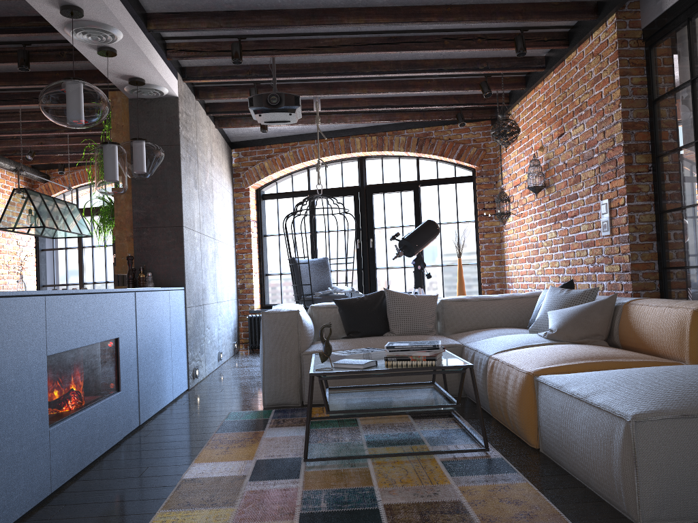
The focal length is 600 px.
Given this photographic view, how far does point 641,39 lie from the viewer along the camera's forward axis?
4.13 m

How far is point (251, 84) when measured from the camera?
5694 millimetres

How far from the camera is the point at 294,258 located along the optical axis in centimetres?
591

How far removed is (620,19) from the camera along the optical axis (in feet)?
13.5

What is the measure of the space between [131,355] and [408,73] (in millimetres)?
3307

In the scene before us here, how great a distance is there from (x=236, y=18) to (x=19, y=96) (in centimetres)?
271

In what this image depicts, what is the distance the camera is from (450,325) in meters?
4.83

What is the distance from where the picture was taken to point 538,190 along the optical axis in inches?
218

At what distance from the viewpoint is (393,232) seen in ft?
149

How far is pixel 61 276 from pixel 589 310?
4350 centimetres

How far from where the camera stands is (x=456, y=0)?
4.17 meters

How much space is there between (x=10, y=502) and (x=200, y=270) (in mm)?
3526

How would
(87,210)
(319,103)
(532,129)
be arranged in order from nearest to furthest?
(532,129)
(319,103)
(87,210)

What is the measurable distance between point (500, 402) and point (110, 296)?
2.14m

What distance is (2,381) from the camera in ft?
6.96

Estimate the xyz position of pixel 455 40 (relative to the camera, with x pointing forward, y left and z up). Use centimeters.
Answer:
(475, -84, 177)

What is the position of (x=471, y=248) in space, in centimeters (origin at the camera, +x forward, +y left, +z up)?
(4437, -898, 121)

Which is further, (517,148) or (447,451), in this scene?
(517,148)

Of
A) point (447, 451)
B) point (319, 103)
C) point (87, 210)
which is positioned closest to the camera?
point (447, 451)

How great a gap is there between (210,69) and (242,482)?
3792 millimetres

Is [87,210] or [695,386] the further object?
[87,210]

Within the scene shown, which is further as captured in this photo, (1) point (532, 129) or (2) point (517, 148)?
(2) point (517, 148)

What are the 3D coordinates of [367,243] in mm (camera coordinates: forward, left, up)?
(7706, -230, 280)
